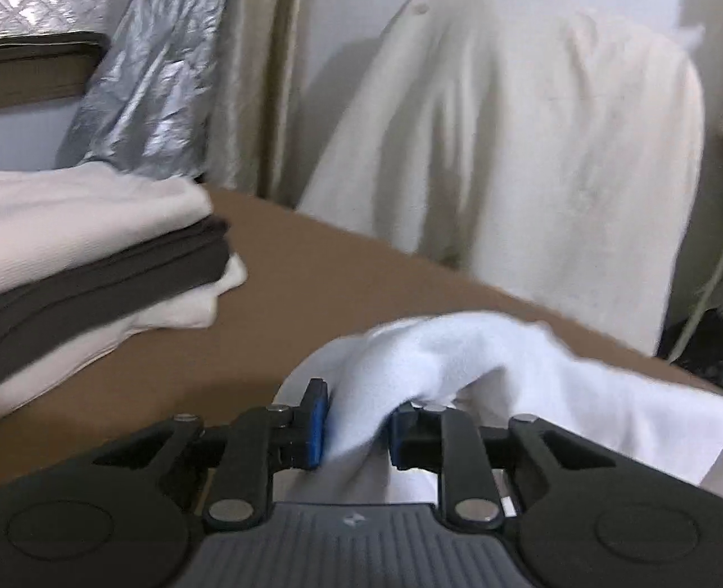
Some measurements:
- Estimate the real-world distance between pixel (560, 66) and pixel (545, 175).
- approx. 209 mm
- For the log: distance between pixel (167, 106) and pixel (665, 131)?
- approx. 1002 mm
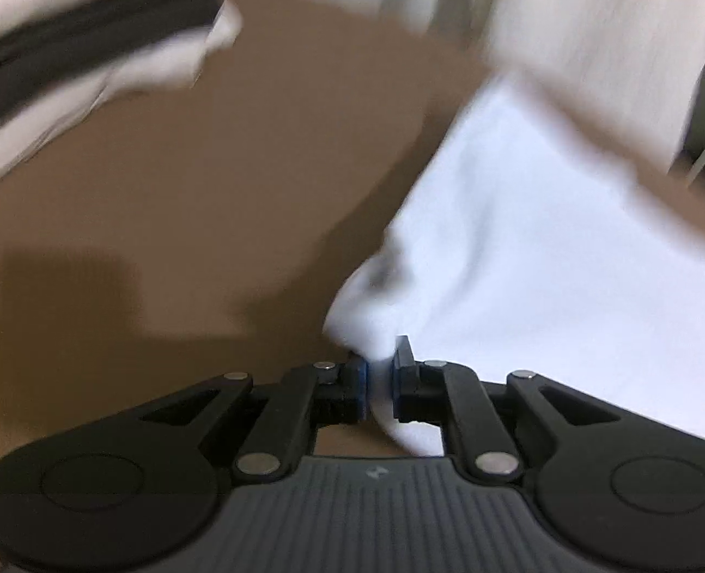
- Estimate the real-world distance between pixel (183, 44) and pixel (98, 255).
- approx. 206 mm
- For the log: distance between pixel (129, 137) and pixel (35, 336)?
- approx. 186 mm
